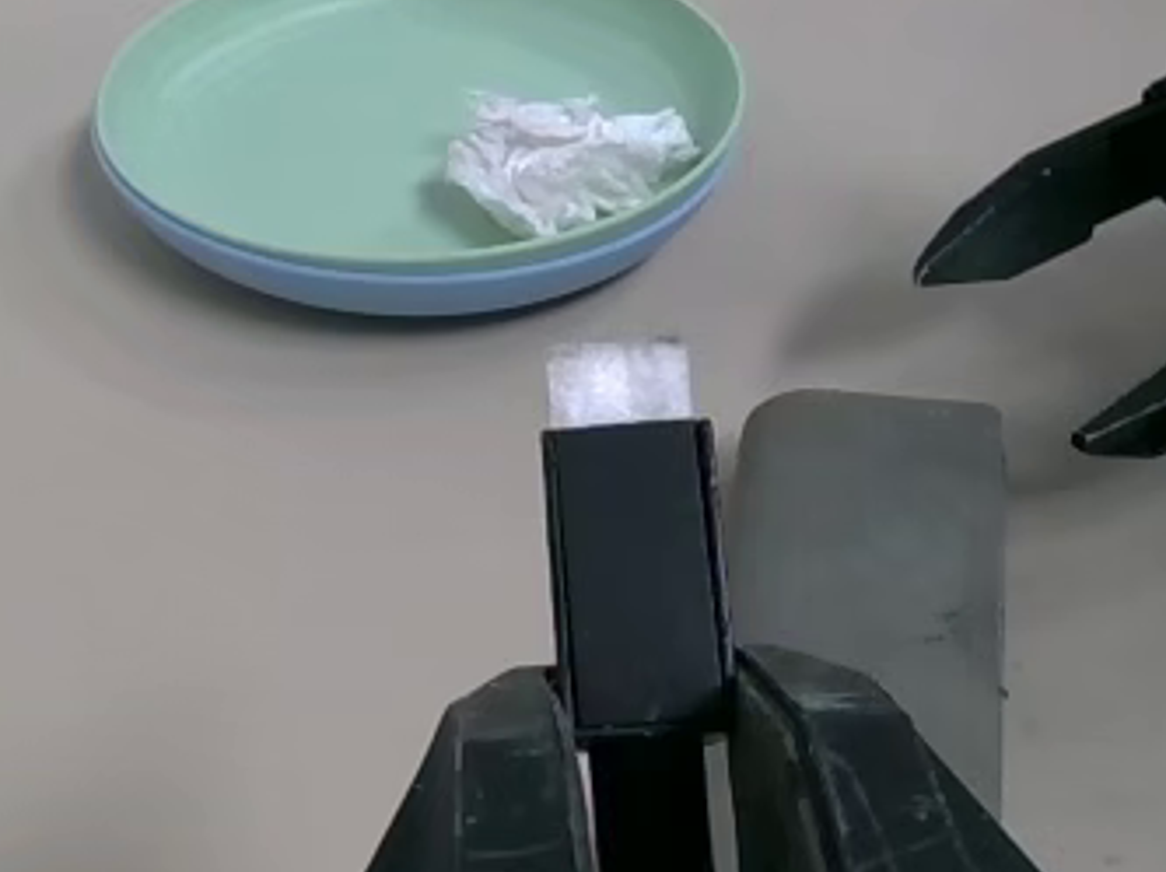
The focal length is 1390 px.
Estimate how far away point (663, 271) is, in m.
0.379
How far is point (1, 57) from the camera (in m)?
0.471
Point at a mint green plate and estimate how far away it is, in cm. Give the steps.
Location: (281, 110)
Opposite edges: (96, 108), (740, 108)
Size in the image = 740 - 96 = 644 px
Real size ≈ 18.6 cm
Depth = focal length × real size / size in the image = 1390 × 18.6 / 644 = 40.1 cm
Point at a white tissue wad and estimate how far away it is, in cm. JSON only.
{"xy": [547, 169], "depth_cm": 38.3}
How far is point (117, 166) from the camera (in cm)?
37.5
